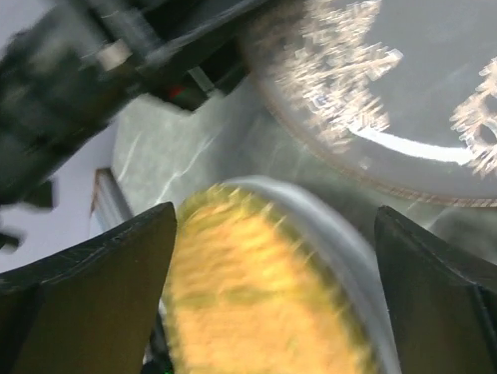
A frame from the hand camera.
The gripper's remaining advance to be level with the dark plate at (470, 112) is 2.6 centimeters.
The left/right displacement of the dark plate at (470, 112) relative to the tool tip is 7.3 centimeters right.
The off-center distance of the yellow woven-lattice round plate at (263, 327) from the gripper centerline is 0.6 centimeters left.
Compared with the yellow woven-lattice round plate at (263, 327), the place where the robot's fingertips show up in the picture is higher.
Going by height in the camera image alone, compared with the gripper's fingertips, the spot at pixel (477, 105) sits higher.
